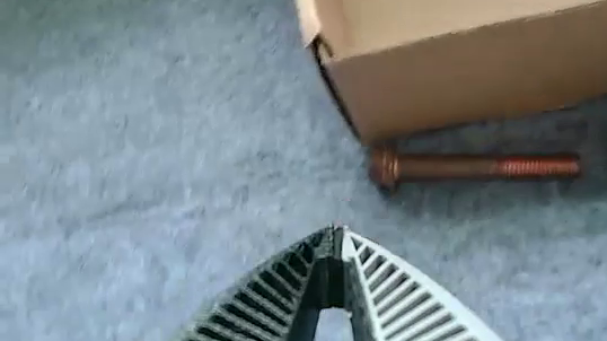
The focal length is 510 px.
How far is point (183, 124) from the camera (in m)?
0.205
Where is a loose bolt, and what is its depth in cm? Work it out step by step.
Pixel: (473, 166)
Endpoints: (368, 167), (580, 167)
Size in pixels = 580 − 368 = 212 px
Actual size ≈ 7.0 cm
Depth = focal length × actual size / size in pixels = 510 × 7.0 / 212 = 16.8 cm
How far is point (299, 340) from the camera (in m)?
0.099
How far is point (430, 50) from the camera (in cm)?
14.1
